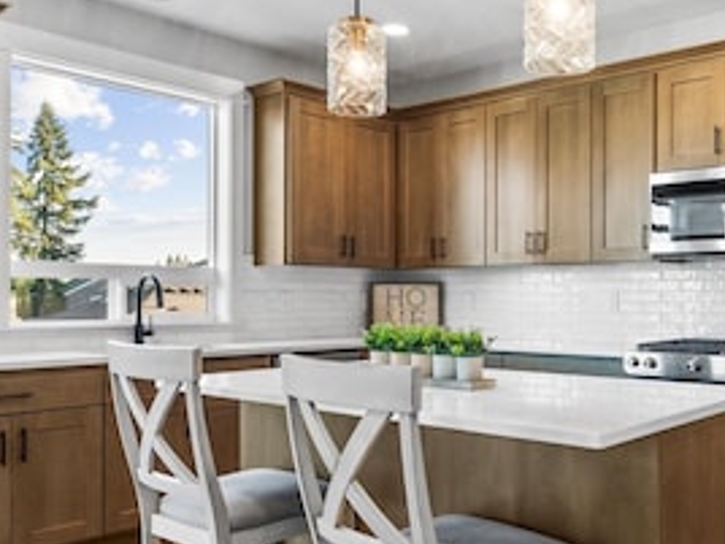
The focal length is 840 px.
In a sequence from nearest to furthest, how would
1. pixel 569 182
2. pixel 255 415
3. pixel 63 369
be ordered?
pixel 255 415
pixel 63 369
pixel 569 182

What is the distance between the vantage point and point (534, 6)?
89.9 inches

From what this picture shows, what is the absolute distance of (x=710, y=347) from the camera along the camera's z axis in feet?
12.9

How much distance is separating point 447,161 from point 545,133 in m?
0.77

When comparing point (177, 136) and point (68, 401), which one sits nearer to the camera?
point (68, 401)

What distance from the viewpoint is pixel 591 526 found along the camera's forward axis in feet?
6.51

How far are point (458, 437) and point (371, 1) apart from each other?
2779 mm

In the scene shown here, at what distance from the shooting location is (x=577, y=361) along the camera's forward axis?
450cm

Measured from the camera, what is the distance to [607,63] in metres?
4.68

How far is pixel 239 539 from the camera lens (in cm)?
235

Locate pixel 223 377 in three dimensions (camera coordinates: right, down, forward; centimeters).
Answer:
(-43, 35, 284)

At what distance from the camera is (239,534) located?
7.74 ft

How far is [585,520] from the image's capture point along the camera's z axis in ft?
6.57

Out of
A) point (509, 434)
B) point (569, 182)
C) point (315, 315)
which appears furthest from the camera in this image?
point (315, 315)

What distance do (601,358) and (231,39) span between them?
2866 mm

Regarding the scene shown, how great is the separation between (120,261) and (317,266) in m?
1.18

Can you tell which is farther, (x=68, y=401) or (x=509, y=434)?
(x=68, y=401)

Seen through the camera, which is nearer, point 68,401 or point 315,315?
point 68,401

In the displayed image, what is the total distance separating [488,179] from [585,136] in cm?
73

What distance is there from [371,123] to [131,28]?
1.55m

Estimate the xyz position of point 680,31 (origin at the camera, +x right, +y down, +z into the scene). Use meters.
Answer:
(1.76, -1.33, 4.48)

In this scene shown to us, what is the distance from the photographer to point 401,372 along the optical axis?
5.40ft

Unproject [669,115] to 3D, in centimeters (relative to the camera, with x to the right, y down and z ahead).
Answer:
(161, -82, 423)
